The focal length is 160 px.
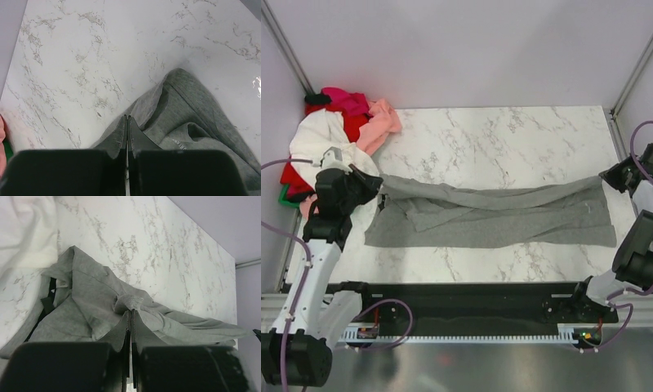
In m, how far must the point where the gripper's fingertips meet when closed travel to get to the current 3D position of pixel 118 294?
0.20

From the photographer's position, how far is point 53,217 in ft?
0.87

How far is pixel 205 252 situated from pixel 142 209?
35.8 cm

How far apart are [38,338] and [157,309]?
0.934 ft

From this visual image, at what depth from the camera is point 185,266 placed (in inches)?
22.28

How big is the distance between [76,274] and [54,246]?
64mm

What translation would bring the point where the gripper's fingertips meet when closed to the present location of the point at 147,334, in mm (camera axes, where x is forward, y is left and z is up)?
(-62, -10, -4)

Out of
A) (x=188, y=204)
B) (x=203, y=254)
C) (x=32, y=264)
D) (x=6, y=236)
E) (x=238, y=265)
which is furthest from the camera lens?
(x=238, y=265)

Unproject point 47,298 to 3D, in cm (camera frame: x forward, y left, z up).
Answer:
(27.4, 14.8, -0.8)

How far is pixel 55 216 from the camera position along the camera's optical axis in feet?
0.88

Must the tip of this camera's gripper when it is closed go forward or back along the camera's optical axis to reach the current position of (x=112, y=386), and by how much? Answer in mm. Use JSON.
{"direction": "back", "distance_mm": 104}

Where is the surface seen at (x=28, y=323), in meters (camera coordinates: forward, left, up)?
(0.264, 0.174, -0.048)

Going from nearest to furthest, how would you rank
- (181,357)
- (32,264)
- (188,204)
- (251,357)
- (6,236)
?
(181,357) → (6,236) → (32,264) → (188,204) → (251,357)

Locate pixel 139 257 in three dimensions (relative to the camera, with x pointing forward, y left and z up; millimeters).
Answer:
(441, -20, 102)

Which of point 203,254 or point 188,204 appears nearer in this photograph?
point 188,204

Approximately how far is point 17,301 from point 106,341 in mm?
257

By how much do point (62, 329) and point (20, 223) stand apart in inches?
6.84

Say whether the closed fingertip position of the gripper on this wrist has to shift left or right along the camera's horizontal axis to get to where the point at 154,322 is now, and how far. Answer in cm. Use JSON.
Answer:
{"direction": "right", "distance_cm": 5.2}

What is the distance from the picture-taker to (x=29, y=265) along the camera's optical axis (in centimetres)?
27.5

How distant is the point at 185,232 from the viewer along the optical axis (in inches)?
23.52

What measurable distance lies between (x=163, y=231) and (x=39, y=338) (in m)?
0.46

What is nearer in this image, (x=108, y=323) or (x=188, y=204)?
(x=108, y=323)

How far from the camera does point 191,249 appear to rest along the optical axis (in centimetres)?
60.9

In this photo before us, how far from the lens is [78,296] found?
30.5 cm

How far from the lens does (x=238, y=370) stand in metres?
0.03

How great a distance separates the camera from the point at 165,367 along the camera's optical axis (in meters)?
0.03

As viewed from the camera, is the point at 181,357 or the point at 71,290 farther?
the point at 71,290
